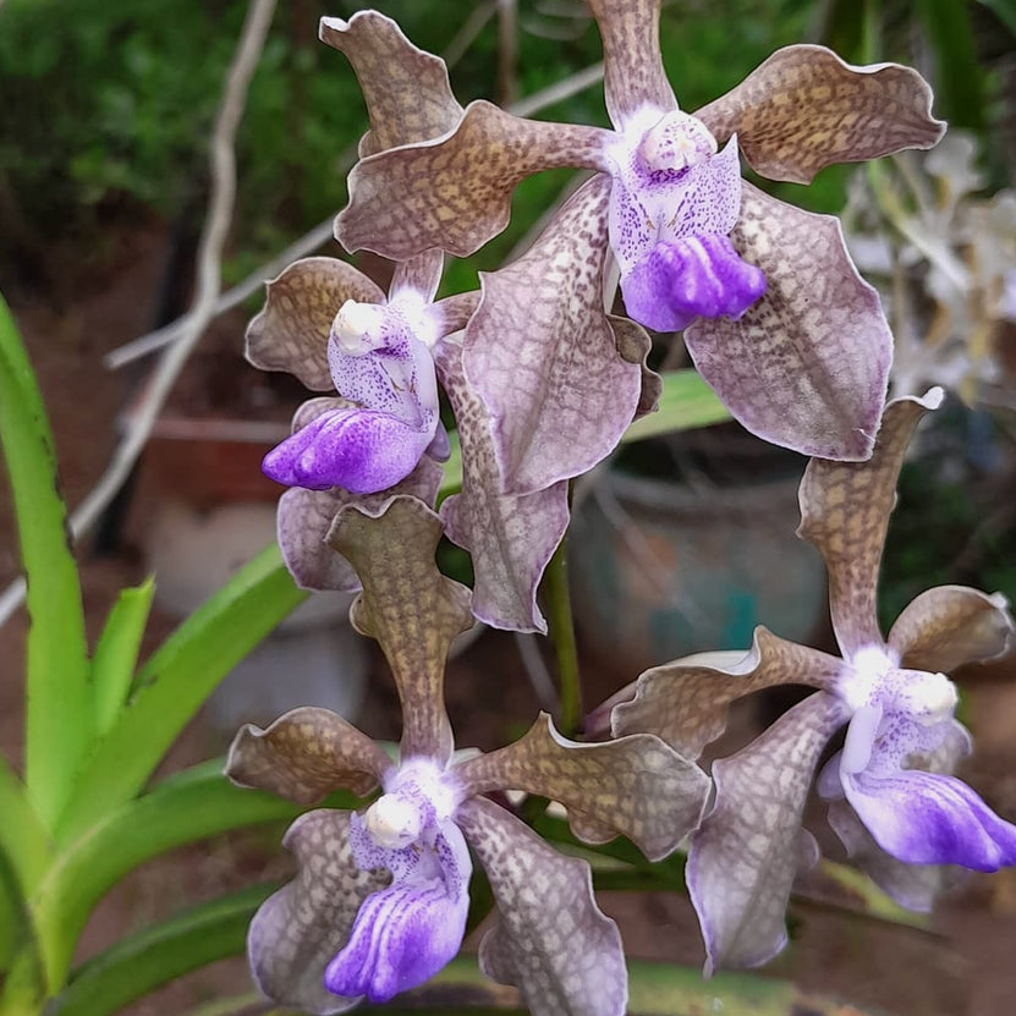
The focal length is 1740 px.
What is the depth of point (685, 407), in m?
0.200
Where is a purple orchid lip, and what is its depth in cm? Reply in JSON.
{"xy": [413, 890], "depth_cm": 14.6}
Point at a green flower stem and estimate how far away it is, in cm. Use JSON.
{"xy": [564, 638], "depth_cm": 15.0}
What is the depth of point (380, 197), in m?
0.131
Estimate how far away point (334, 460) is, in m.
0.138
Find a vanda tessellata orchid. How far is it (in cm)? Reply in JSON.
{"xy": [657, 198], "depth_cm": 13.4}
